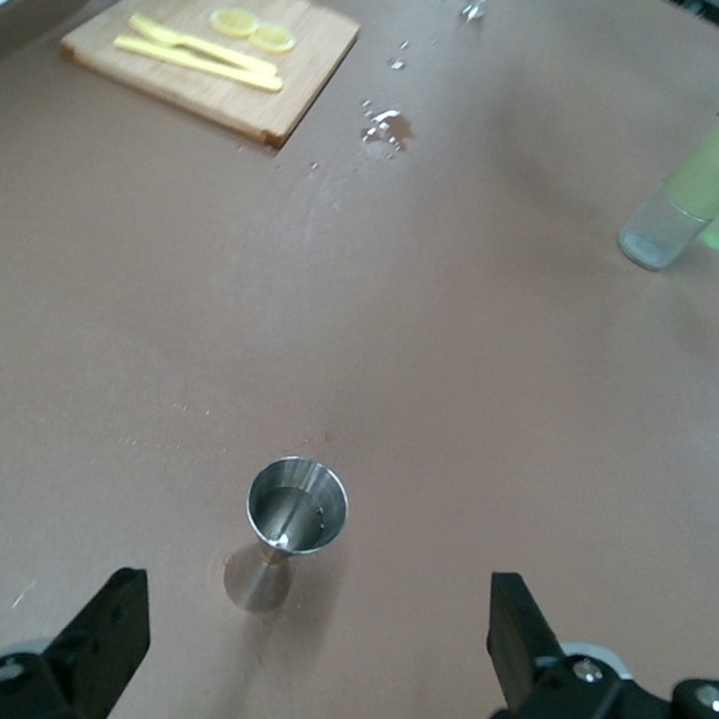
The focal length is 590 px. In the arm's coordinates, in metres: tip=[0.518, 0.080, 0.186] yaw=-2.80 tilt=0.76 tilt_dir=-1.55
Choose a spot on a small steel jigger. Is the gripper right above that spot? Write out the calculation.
Small steel jigger: at (296, 508)
Spot straight below the gripper: (239, 682)
Gap right in the picture ≈ 0.011 m
Gap up in the picture ≈ 0.064 m
Picture right, in the arm's axes = (cos(yaw), sin(yaw)) = (cos(-2.80), sin(-2.80)) = (-0.942, -0.335)
Picture up, in the arm's axes = (-sin(yaw), cos(yaw)) = (0.335, -0.942)
Move = gap right × picture right + gap up × picture up = 0.011 × (-0.942, -0.335) + 0.064 × (0.335, -0.942) = (0.011, -0.064) m
Target = tip + move = (0.518, 0.080) + (0.011, -0.064) = (0.529, 0.016) m
Length of the move = √(0.011² + (-0.064)²) = 0.065 m
Lined up (within 0.02 m)? 0.065 ≥ 0.02, so no
